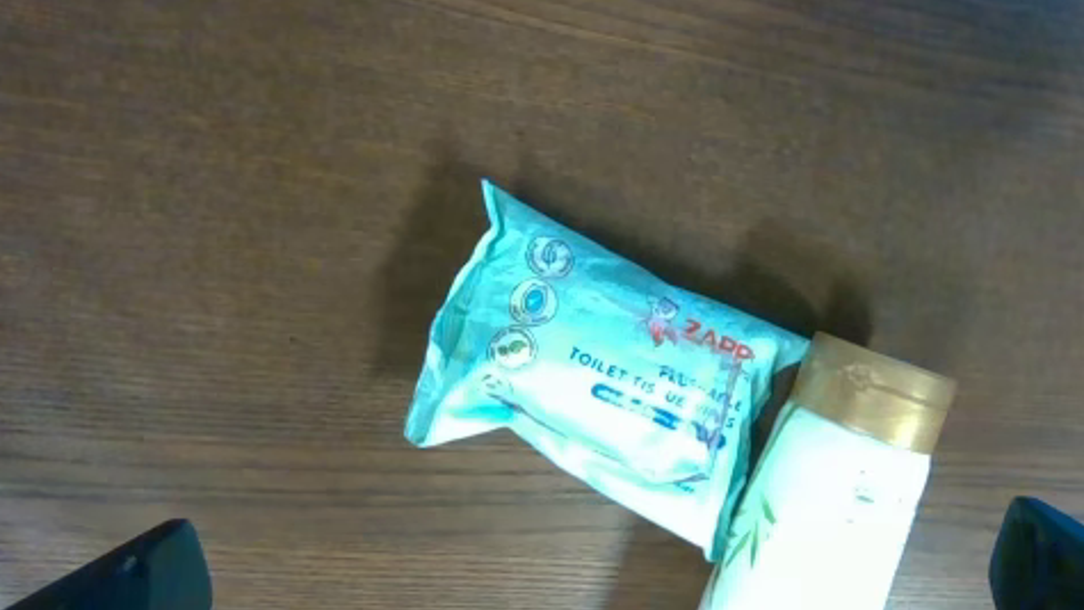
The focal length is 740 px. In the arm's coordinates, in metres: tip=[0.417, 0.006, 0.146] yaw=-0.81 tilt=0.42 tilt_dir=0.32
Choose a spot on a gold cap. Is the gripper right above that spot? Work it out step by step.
Gold cap: at (859, 387)
Going straight down, the gripper lands at: (498, 379)
Error right in the image ≈ 0.111 m
Error up in the image ≈ -0.004 m
Image right, in the arm's axes = (cos(yaw), sin(yaw)) = (cos(-0.81), sin(-0.81)) = (0.689, -0.724)
Image up, in the arm's axes = (-sin(yaw), cos(yaw)) = (0.724, 0.689)
Move = error right × image right + error up × image up = 0.111 × (0.689, -0.724) + (-0.004) × (0.724, 0.689) = (0.074, -0.083) m
Goal = tip + move = (0.417, 0.006) + (0.074, -0.083) = (0.491, -0.077) m
Length of the move = √(0.074² + (-0.083)²) = 0.111 m
Lined up (within 0.02 m)? 0.111 ≥ 0.02, so no
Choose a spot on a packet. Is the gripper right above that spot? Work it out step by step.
Packet: at (585, 355)
Going straight down, the gripper lands at: (498, 379)
Error right in the image ≈ 0.026 m
Error up in the image ≈ 0.007 m
Image right, in the arm's axes = (cos(yaw), sin(yaw)) = (cos(-0.81), sin(-0.81)) = (0.689, -0.724)
Image up, in the arm's axes = (-sin(yaw), cos(yaw)) = (0.724, 0.689)
Move = error right × image right + error up × image up = 0.026 × (0.689, -0.724) + 0.007 × (0.724, 0.689) = (0.023, -0.014) m
Goal = tip + move = (0.417, 0.006) + (0.023, -0.014) = (0.440, -0.008) m
Length of the move = √(0.023² + (-0.014)²) = 0.027 m
Lined up (within 0.02 m)? 0.027 ≥ 0.02, so no
